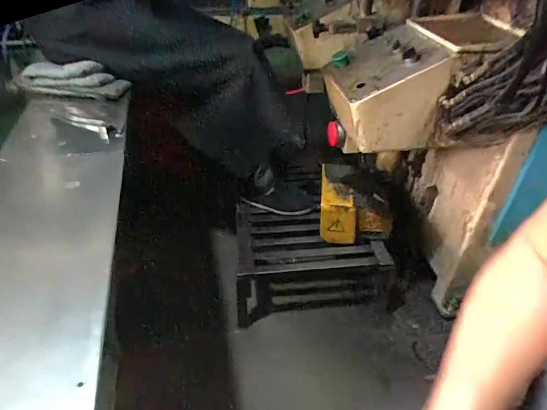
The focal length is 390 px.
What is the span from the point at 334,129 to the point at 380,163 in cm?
40.8

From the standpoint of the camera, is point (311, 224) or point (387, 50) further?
point (311, 224)

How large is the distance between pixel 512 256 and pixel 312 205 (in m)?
1.05

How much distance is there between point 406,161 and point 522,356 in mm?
1153

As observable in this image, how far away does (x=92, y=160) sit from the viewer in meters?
0.75

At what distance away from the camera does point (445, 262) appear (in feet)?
4.06

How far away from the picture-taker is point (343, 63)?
37.01 inches

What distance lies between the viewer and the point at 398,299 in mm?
1279

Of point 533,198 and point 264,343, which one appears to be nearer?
point 533,198

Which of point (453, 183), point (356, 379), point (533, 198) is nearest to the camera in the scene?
point (533, 198)

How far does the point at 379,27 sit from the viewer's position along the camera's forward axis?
1100 millimetres

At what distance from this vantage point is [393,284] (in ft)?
4.14

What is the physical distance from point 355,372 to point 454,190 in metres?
0.68

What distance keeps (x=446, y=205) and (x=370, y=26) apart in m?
0.58

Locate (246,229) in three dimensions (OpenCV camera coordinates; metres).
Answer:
(-0.085, 0.078, 1.236)

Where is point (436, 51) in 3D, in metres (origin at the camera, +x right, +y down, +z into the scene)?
(0.338, -0.318, 0.813)

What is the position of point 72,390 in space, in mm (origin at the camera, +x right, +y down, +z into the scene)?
(-200, 185, 392)

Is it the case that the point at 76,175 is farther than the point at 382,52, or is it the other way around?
the point at 382,52

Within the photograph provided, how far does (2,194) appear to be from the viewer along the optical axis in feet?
2.26

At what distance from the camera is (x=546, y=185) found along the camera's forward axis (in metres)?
1.05

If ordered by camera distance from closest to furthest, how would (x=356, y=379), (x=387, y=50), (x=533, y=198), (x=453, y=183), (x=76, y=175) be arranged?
1. (x=76, y=175)
2. (x=387, y=50)
3. (x=533, y=198)
4. (x=453, y=183)
5. (x=356, y=379)

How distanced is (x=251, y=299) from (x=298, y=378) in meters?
0.33

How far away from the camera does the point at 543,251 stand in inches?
13.41
